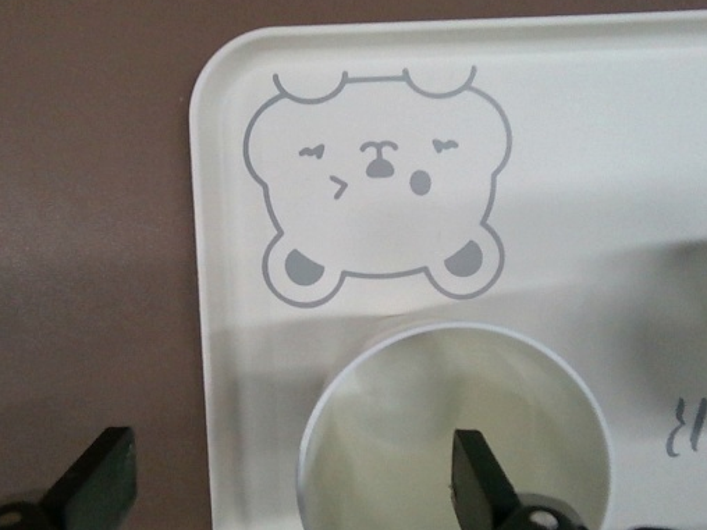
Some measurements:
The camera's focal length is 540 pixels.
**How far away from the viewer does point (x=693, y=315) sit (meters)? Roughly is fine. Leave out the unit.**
0.22

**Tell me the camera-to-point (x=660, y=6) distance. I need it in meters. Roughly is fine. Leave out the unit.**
0.22

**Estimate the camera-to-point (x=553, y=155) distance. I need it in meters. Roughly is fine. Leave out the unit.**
0.21

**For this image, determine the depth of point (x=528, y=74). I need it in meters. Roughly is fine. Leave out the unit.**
0.21

